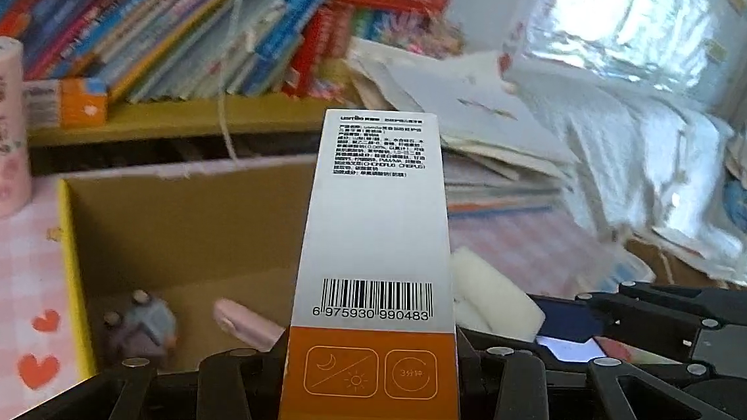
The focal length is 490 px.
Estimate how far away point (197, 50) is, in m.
0.591
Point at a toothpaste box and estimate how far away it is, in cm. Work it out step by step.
Position in the image: (375, 258)
Edges: (295, 286), (451, 291)
Span in pixels = √((451 − 295)² + (291 − 286)²) = 156 px
True span ≈ 3.7 cm
Depth = focal length × true span ÷ span in pixels = 490 × 3.7 ÷ 156 = 11.6 cm
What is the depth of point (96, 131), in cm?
50.4
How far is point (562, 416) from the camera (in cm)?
8.8
